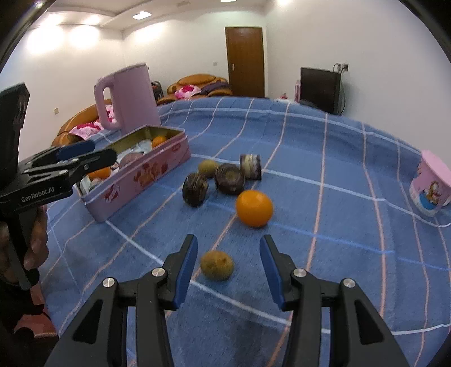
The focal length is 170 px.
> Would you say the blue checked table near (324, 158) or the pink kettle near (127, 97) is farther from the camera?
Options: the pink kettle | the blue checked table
the pink kettle
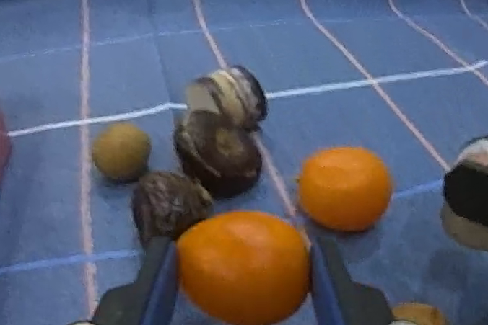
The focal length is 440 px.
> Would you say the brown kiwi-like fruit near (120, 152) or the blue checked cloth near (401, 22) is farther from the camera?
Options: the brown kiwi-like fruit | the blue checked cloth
the blue checked cloth
